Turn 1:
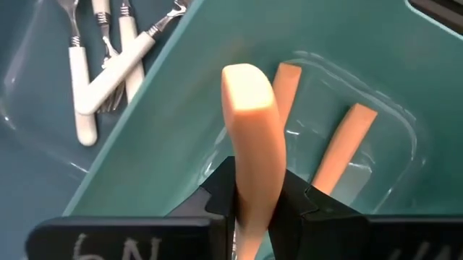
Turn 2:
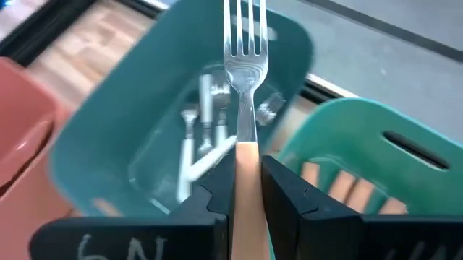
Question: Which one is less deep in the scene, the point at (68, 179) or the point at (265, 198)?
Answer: The point at (265, 198)

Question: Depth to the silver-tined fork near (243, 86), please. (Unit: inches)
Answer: 4.7 in

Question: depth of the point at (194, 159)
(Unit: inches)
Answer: 12.9 in

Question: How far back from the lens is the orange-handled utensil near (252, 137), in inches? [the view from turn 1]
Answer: 2.4 in

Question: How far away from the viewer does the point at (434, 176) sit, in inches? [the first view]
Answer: 6.6 in

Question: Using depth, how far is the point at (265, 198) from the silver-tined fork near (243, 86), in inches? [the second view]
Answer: 2.2 in

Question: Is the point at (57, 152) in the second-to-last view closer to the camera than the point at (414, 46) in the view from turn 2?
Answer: Yes

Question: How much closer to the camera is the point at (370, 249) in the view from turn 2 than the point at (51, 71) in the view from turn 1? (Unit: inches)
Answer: 6.9 in

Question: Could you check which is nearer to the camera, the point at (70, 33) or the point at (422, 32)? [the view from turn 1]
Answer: The point at (422, 32)

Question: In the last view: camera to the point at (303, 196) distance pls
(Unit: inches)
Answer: 2.7 in

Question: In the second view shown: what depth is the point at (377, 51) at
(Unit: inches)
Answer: 52.2 in

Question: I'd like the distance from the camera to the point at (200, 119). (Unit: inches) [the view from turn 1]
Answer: 5.8 in

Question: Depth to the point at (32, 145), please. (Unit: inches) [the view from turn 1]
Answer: 8.6 in

